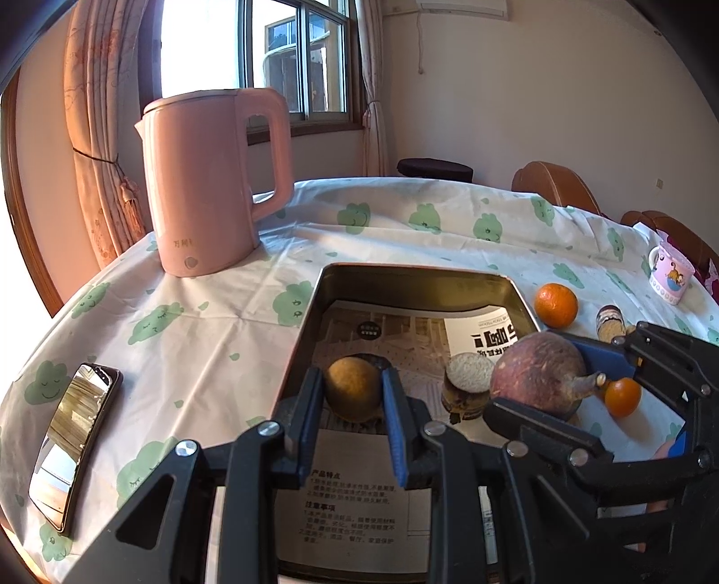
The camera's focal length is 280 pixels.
Guess how far the surface at x=461, y=501 is from the lens.
Answer:
The camera is 49 mm from the surface at x=461, y=501.
Is the surface at x=356, y=210 at a shallower depth than the surface at x=428, y=363?
Answer:
no
Am I right that the surface at x=205, y=292 is closer to the camera than the surface at x=134, y=390, or not?
Answer:
no
depth of the surface at x=179, y=111
Answer:
About 180 mm from the camera.
Between the surface at x=461, y=501 and the surface at x=205, y=292, how far is it?
Answer:
That's roughly 282 mm.
the depth at the surface at x=183, y=176?
Answer:
It's roughly 224 mm from the lens.
Please determine how far apart the surface at x=179, y=111 and the surface at x=356, y=210 are.
Answer:
Straight line: 258 mm.
